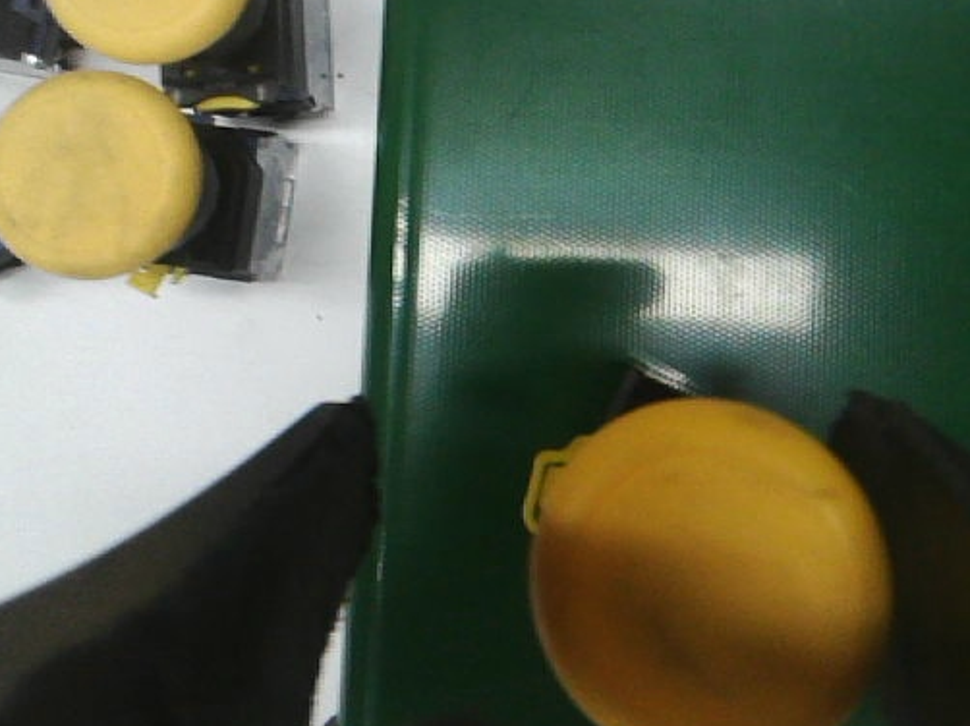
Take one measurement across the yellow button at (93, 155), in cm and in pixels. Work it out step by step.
Physical span ~ 3.6 cm
Opposite edges: (93, 72), (93, 277)
Span in the image = 277 - 72 = 205 px
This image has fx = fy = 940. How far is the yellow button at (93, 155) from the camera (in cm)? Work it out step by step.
Distance from the camera = focal length * physical span / span in the image = 940 * 3.6 / 205 = 16.5 cm
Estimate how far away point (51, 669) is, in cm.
6.2
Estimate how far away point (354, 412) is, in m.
0.114
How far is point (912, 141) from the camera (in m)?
0.177
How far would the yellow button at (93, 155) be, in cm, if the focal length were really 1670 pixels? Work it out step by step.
Distance from the camera = focal length * physical span / span in the image = 1670 * 3.6 / 205 = 29.3 cm
